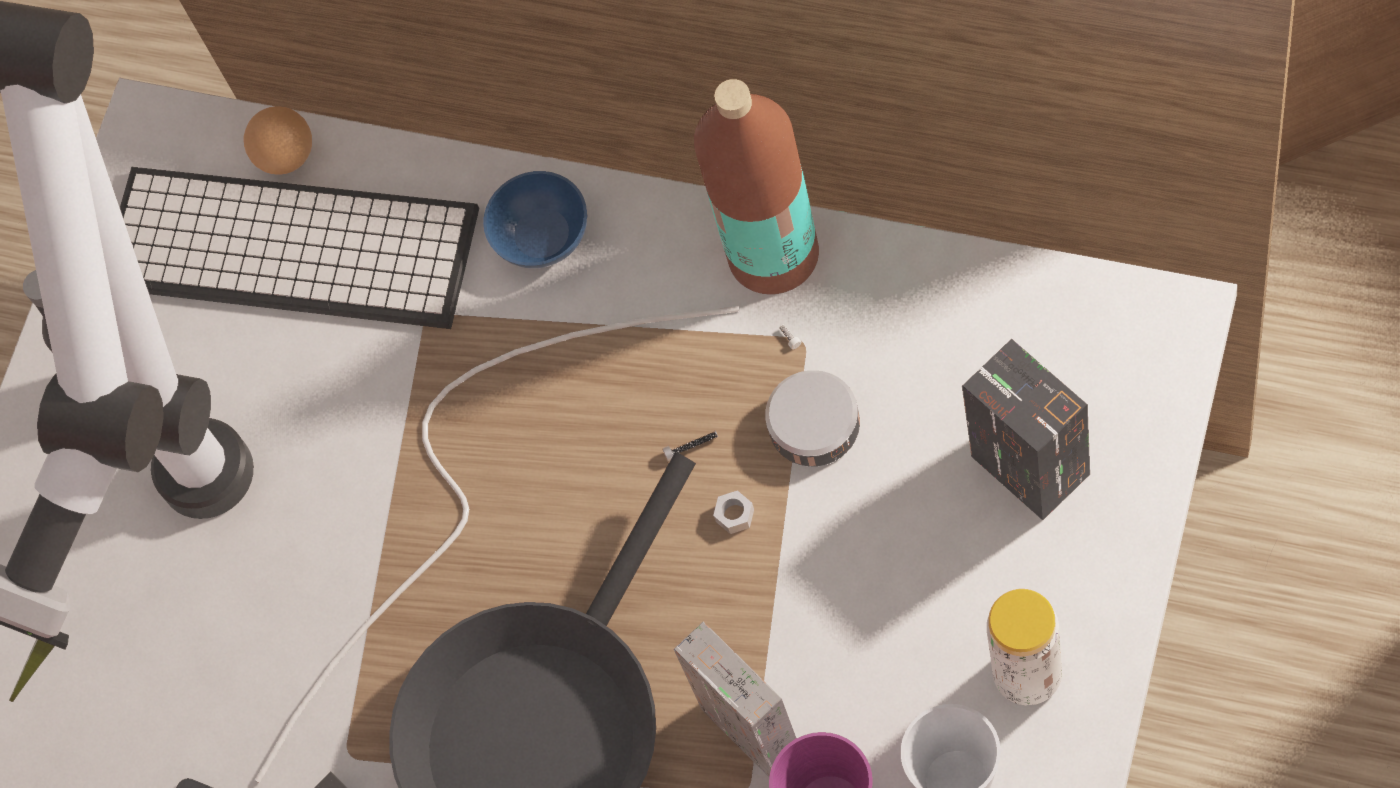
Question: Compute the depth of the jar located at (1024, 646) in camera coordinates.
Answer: about 2.43 metres

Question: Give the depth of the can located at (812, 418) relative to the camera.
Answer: about 2.66 metres

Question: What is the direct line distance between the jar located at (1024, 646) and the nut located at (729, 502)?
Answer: about 0.36 metres

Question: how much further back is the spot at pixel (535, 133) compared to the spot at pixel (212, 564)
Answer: about 0.42 metres

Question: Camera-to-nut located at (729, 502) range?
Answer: about 2.67 metres

